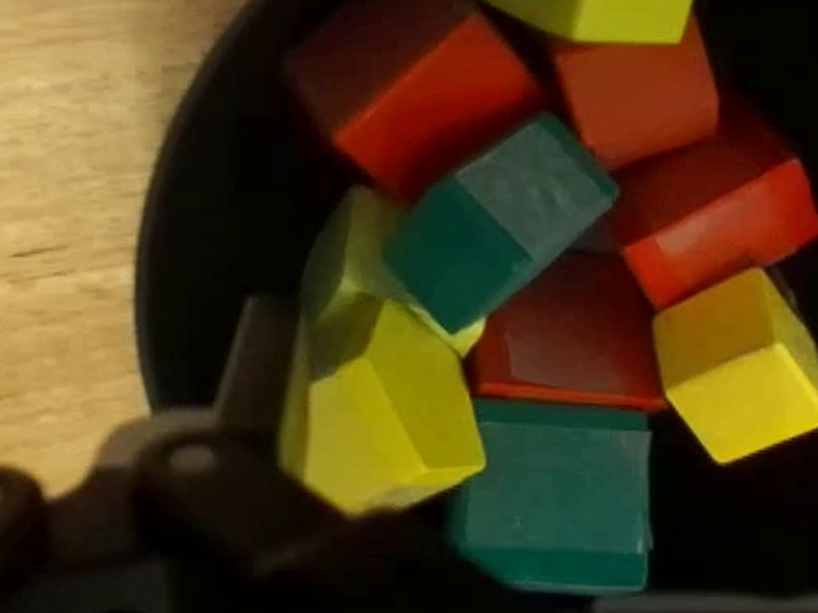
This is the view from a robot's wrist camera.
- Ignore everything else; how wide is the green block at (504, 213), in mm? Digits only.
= 24
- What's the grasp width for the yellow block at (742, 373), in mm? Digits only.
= 31
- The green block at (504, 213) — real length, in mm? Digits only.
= 44
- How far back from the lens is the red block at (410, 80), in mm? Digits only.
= 224
